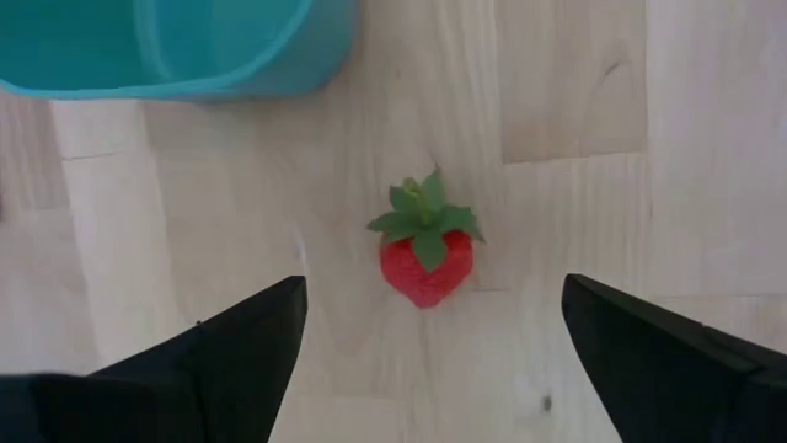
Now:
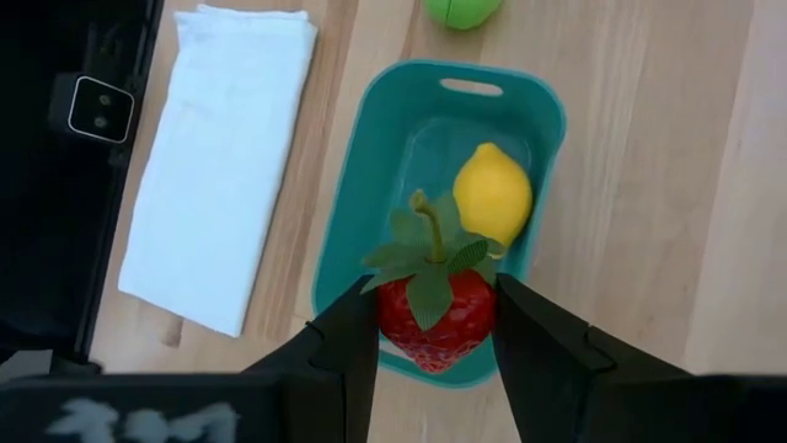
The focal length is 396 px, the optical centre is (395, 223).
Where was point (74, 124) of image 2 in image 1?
out of view
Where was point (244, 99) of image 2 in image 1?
out of view
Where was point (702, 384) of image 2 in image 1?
on the gripper
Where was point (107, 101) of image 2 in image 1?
out of view
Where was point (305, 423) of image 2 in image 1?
on the gripper
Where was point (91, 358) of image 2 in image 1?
out of view
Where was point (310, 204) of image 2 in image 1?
out of view
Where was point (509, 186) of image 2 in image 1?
out of view
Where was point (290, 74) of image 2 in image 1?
out of view
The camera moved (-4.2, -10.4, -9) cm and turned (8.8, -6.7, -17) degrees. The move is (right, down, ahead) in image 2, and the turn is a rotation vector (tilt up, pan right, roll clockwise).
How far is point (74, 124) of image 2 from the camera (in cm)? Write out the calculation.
In image 1: out of view, so can't triangulate
Estimated depth ~ 29.1 cm
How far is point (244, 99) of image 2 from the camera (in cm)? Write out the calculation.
In image 1: out of view, so can't triangulate
Estimated depth ~ 29.8 cm
